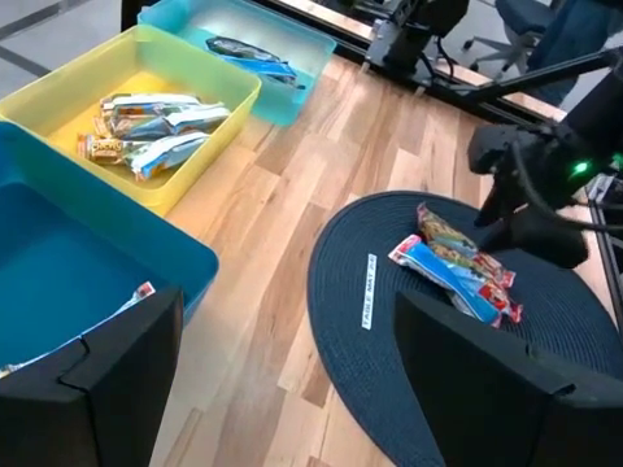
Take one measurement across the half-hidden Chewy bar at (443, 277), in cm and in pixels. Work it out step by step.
Actual span ≈ 13.0 cm
Endpoints: (400, 244), (500, 320)
Apparent span = √((500 − 400)² + (320 − 244)²) = 126 px
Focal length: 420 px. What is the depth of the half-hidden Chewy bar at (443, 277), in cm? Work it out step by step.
Distance from the camera = focal length × actual span / apparent span = 420 × 13.0 / 126 = 43.3 cm
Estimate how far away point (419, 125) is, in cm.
68.7
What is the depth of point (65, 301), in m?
0.361
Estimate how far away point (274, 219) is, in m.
0.480
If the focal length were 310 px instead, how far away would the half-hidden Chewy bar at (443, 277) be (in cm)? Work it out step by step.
Distance from the camera = focal length × actual span / apparent span = 310 × 13.0 / 126 = 32.0 cm
